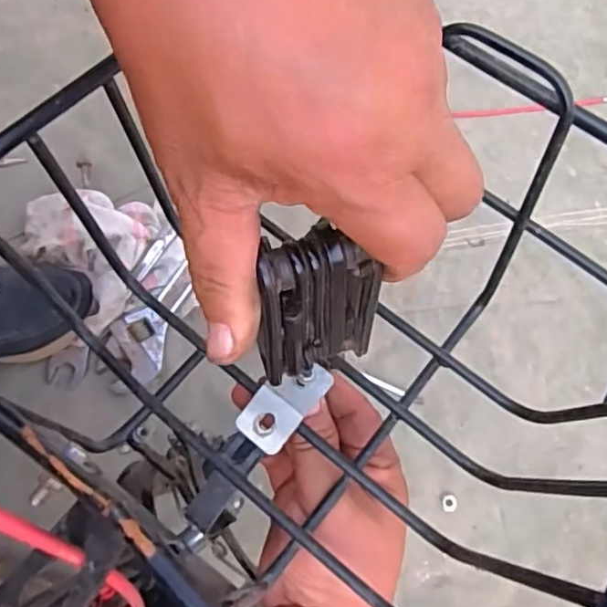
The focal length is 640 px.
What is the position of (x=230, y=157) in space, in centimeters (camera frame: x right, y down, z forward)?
(-2.0, -4.0, 17.0)

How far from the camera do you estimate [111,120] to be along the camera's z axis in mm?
827

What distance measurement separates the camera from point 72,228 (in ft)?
2.319

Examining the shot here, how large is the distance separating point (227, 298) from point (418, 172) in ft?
0.231

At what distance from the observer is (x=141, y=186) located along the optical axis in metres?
0.776

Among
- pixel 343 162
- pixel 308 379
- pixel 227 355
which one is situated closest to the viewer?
pixel 343 162

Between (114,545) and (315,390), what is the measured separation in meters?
0.135

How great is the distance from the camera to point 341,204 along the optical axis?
0.572 ft

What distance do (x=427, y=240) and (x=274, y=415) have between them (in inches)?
6.20

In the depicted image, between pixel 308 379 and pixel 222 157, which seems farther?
pixel 308 379

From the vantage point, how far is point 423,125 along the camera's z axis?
17.3 cm

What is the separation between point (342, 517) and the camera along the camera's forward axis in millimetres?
312

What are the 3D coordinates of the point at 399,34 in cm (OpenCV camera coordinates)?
(2.6, -7.4, 16.8)

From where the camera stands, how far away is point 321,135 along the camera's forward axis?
16.0 centimetres

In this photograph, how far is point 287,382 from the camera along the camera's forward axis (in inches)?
12.82

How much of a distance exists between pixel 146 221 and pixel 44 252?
11.6 cm

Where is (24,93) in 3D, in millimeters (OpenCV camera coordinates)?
(-362, -274, 811)

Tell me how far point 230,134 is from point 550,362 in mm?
659

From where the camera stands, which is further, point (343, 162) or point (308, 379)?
point (308, 379)

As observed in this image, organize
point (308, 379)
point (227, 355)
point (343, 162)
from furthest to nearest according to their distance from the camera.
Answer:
1. point (308, 379)
2. point (227, 355)
3. point (343, 162)

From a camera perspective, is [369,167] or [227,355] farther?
[227,355]

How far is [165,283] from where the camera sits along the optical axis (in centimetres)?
73.5

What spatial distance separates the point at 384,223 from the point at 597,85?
831 mm
